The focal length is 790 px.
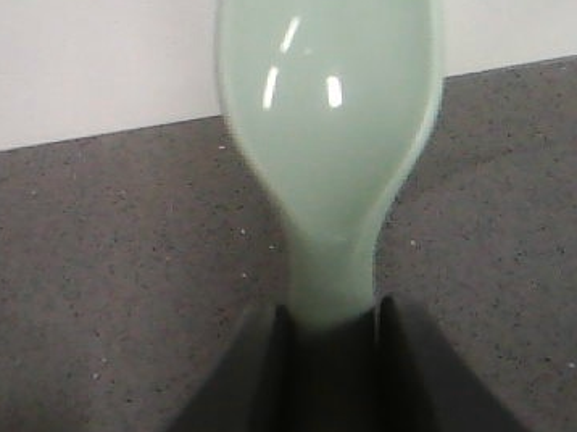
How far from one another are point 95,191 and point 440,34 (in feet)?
1.66

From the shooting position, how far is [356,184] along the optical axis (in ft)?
0.40

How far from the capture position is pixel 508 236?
21.35 inches

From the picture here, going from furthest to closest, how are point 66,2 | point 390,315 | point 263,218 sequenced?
1. point 263,218
2. point 66,2
3. point 390,315

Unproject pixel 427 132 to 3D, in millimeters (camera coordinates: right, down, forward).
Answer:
(23, -14, 132)

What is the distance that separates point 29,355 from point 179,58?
0.23 m

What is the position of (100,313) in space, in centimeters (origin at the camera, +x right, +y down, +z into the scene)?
(-12.3, 6.3, 53.9)

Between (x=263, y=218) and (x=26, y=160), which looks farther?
(x=26, y=160)

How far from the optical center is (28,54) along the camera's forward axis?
56.4 cm

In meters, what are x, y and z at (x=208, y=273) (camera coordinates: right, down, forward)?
(-0.054, 0.038, 0.549)

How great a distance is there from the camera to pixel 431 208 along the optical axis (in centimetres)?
56.2

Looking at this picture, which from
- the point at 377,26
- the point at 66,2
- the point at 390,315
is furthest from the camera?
the point at 66,2

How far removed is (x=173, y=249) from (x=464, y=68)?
27.4 cm

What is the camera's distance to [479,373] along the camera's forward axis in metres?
0.49

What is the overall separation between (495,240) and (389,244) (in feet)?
0.24

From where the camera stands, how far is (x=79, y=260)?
566 mm

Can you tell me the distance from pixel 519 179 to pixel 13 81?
372 millimetres

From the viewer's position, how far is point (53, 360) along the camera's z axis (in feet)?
1.71

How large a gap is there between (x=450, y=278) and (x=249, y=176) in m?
0.17

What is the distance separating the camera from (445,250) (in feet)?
1.77

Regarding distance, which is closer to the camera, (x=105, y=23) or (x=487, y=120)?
(x=105, y=23)

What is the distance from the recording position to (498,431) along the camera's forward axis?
83 mm

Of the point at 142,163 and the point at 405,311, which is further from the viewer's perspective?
the point at 142,163
